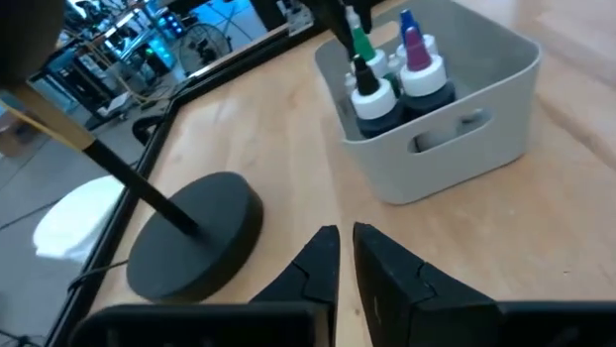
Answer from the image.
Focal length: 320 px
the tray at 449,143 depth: 21.6 centimetres
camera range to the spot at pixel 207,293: 28.5 centimetres
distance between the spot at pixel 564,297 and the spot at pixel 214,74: 66.6 centimetres
